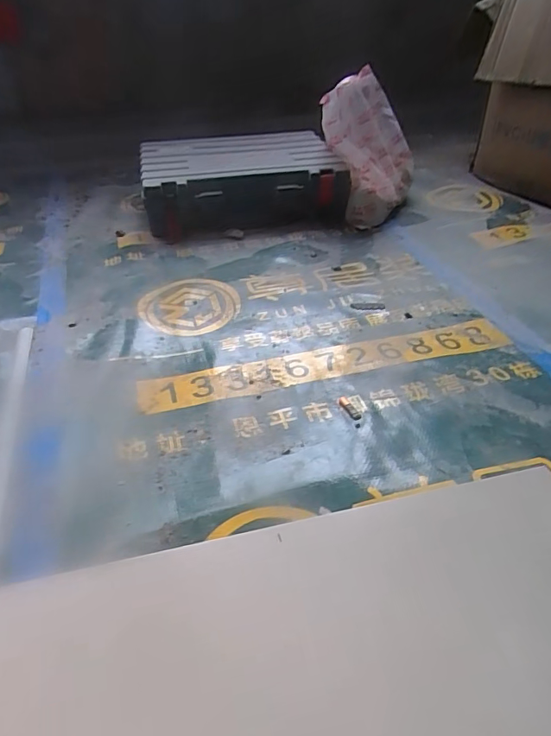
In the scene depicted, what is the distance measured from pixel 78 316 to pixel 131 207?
1.549 ft

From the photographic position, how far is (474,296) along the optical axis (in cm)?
83.5

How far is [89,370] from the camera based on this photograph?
67.8 cm

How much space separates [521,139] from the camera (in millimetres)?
1142

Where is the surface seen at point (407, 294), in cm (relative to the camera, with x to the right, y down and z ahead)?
(22.5, -12.6, 84.6)

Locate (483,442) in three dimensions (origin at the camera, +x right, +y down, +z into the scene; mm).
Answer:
(248, 90, 592)

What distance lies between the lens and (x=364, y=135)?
111.7 centimetres

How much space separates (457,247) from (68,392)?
768 millimetres

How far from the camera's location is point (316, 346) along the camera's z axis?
2.394 feet

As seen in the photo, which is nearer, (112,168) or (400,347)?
(400,347)

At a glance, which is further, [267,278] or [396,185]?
[396,185]

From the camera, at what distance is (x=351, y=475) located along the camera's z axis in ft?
1.76

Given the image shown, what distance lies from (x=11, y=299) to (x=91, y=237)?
26.0 centimetres

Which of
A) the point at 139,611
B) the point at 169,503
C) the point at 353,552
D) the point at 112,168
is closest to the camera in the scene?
the point at 139,611

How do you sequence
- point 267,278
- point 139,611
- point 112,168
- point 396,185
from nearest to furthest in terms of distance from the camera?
1. point 139,611
2. point 267,278
3. point 396,185
4. point 112,168

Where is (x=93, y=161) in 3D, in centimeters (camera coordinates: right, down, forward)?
(-53.9, -61.1, 140.7)

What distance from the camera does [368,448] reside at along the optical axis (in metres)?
0.57

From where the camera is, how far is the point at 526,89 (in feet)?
3.53

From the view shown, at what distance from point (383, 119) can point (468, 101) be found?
481 mm

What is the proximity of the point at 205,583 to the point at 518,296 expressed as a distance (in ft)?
2.33

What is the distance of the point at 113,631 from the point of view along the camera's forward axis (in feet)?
1.20

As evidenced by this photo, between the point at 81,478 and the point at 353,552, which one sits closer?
the point at 353,552

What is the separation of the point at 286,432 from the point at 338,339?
20.8 cm
